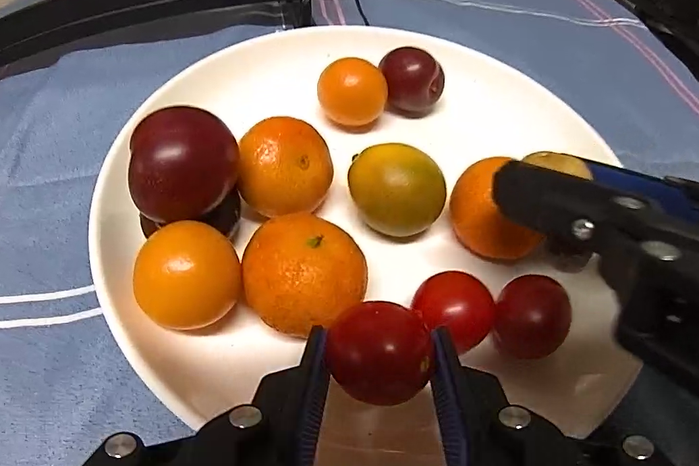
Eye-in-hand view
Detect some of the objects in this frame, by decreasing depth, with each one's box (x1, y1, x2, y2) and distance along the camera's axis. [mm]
red grape: [379, 47, 445, 115]; 213 mm
yellow-green fruit: [347, 143, 447, 238]; 160 mm
red grape: [128, 107, 238, 224]; 119 mm

